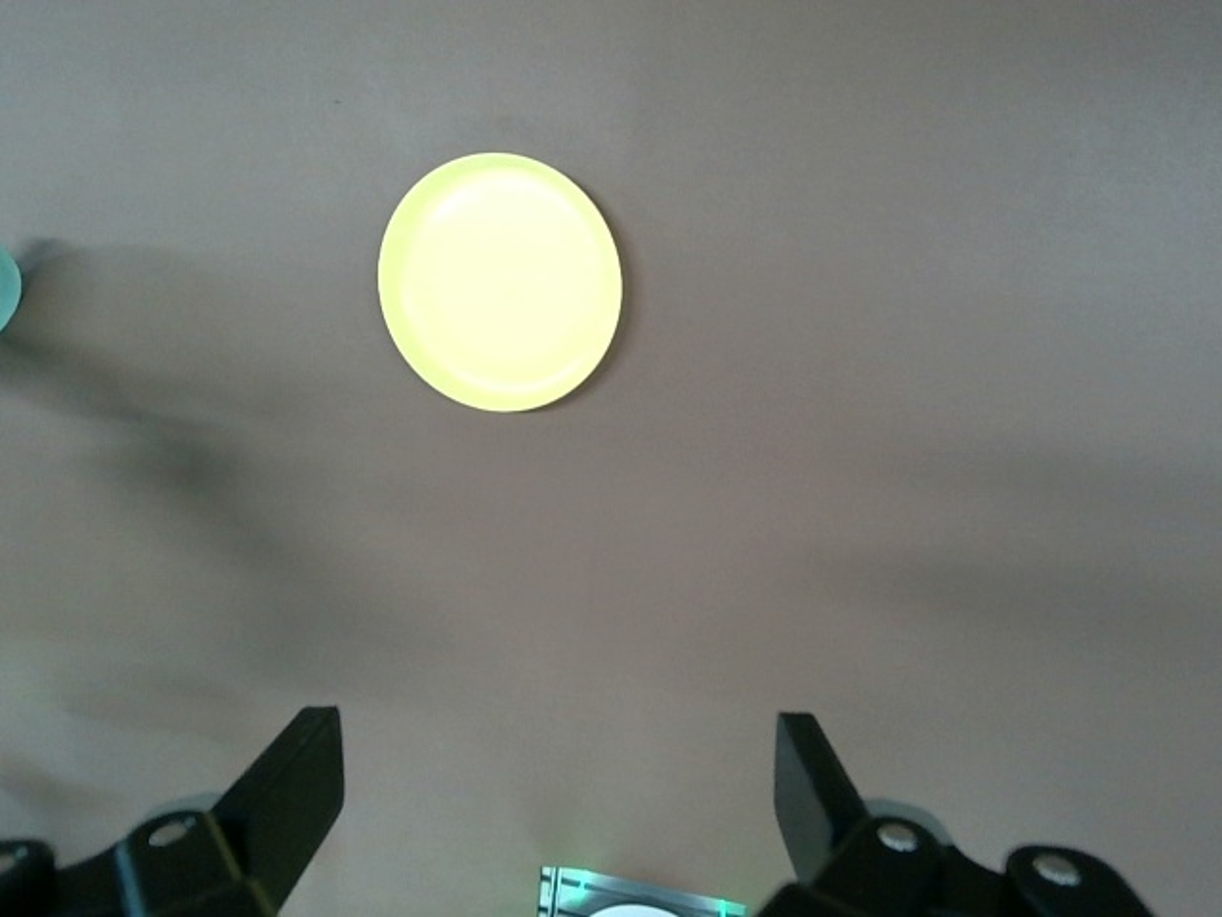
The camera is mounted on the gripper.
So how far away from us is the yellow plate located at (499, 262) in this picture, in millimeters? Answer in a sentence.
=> Looking through the camera, the yellow plate located at (499, 262) is about 549mm away.
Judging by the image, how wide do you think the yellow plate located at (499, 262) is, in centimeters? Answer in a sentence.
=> Side to side, the width of the yellow plate located at (499, 262) is about 18.4cm.
